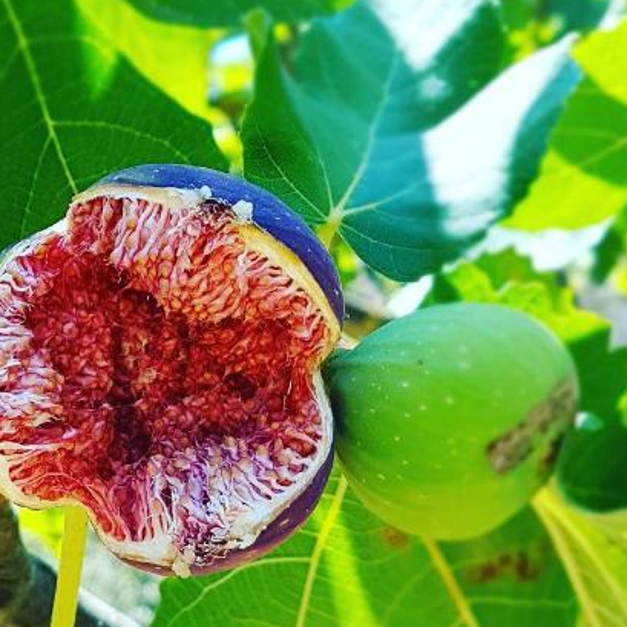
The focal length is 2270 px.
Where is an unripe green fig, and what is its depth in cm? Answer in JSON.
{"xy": [451, 417], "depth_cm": 25.2}
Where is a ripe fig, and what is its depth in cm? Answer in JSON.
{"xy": [154, 368], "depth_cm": 29.0}
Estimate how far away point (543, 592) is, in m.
0.365
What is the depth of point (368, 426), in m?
0.260
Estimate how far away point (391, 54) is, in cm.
34.9
